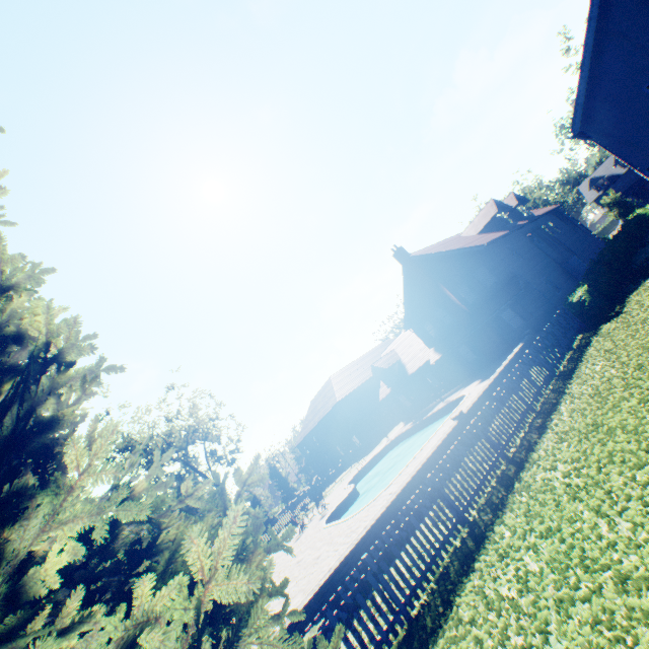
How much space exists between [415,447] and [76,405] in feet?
98.5

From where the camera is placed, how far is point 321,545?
15.5 m

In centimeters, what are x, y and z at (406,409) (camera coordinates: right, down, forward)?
(891, 925, 3544)

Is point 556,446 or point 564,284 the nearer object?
point 556,446

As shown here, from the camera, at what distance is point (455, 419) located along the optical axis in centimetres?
1329

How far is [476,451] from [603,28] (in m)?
18.4

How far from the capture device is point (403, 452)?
30094mm

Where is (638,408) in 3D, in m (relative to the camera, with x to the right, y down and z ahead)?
(6.18, 1.65, 6.39)

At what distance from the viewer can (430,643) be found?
5.14 meters

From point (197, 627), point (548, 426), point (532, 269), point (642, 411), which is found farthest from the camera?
point (532, 269)

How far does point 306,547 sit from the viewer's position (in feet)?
57.6

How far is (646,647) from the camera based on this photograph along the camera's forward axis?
309 centimetres

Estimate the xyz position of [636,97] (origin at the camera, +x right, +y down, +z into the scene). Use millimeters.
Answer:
(13228, -9614, 13766)

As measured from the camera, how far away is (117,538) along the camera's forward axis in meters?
2.61

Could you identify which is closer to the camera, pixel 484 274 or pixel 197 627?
pixel 197 627

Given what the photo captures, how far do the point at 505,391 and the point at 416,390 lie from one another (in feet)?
77.7

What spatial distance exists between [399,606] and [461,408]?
14.9 meters

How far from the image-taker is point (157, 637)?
5.11ft

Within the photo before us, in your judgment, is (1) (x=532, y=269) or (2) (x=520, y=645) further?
(1) (x=532, y=269)

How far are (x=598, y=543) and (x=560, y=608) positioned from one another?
3.69 ft

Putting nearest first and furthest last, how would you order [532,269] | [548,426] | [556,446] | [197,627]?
[197,627] → [556,446] → [548,426] → [532,269]

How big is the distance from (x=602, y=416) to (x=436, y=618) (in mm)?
5462

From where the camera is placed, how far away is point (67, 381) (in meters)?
3.13
